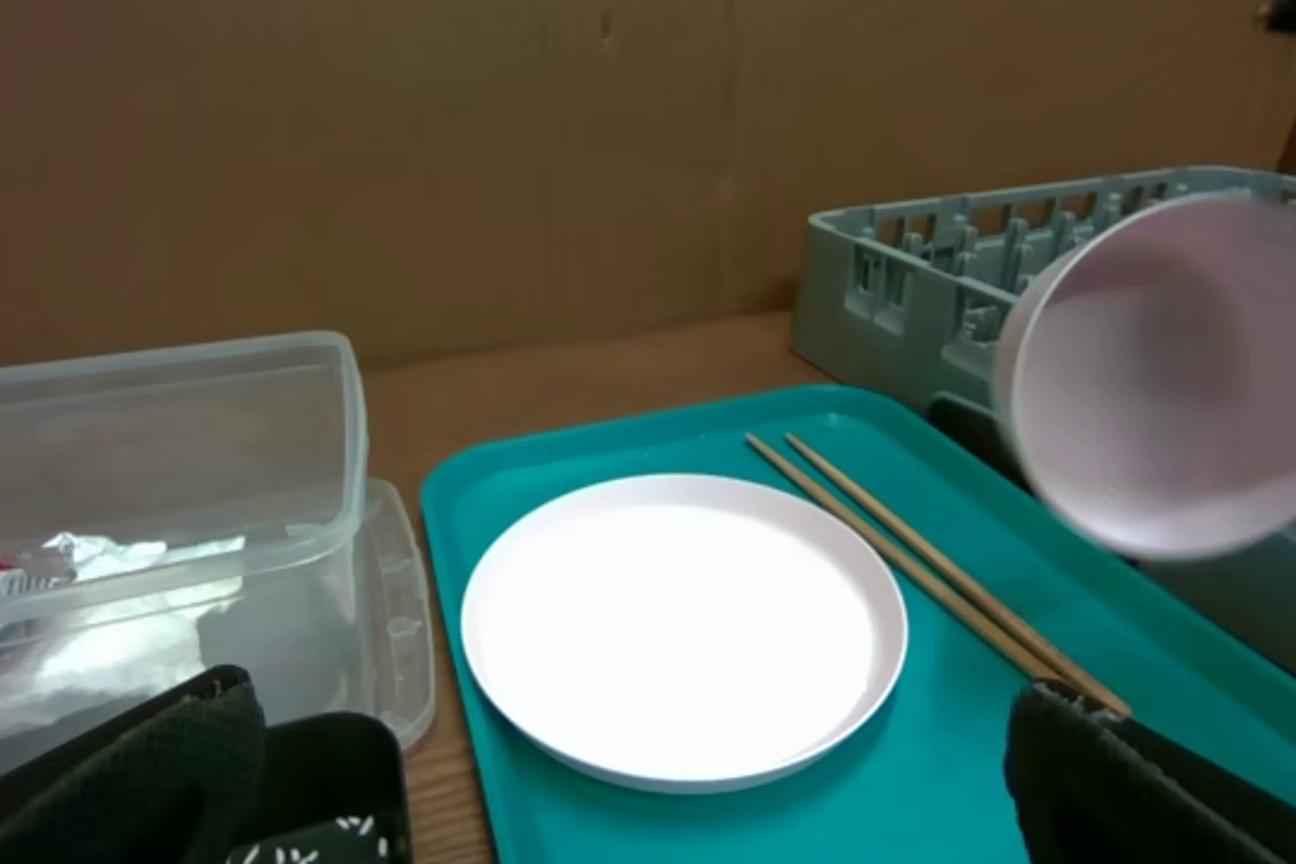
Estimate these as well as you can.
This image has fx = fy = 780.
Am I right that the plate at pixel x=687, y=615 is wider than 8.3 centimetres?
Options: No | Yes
Yes
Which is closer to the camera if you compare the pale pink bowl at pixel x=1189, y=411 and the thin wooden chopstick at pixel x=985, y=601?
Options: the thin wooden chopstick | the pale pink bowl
the pale pink bowl
